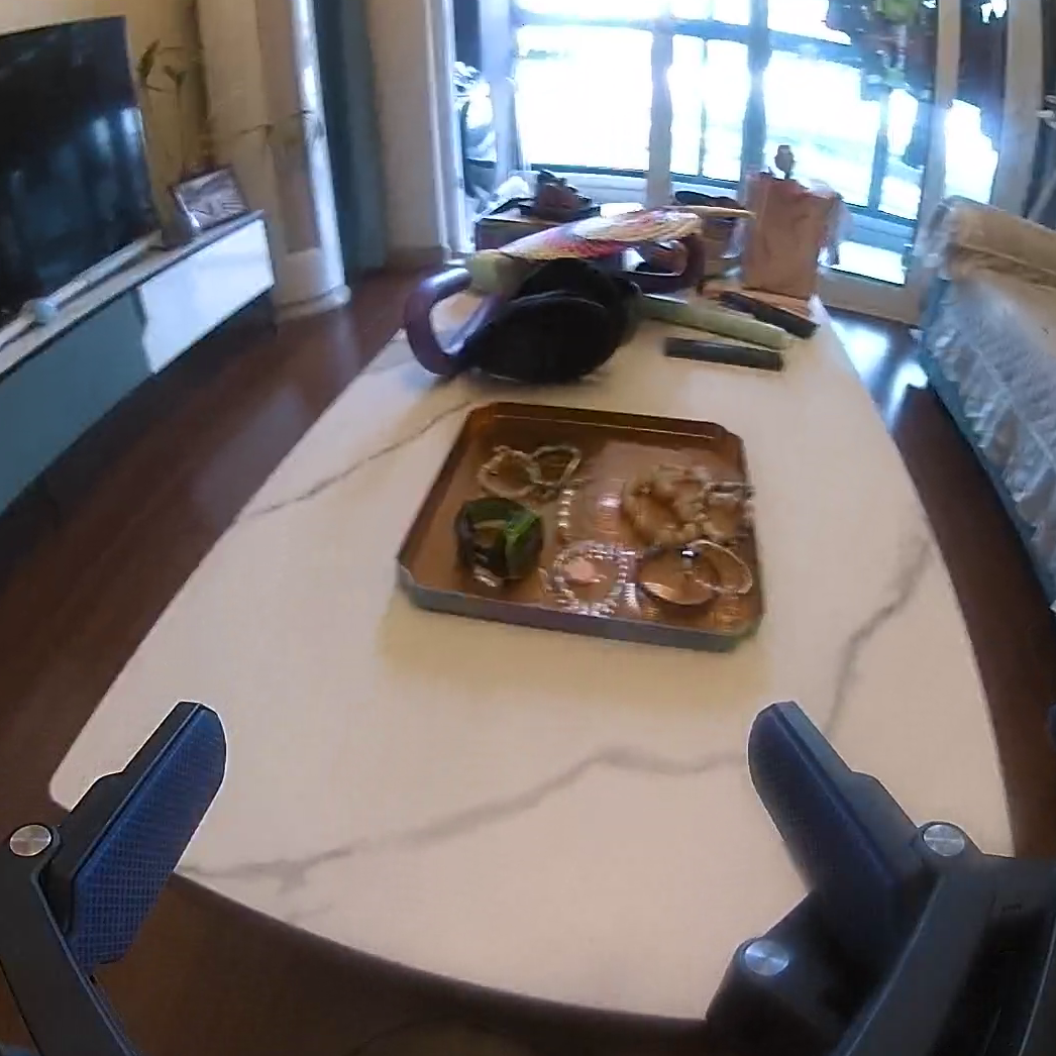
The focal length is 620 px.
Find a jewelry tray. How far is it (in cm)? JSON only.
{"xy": [583, 622], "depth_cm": 38.7}
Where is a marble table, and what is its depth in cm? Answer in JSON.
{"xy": [533, 798], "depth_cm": 31.0}
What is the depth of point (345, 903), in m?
0.266
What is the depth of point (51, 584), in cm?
103.9
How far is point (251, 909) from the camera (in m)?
0.260
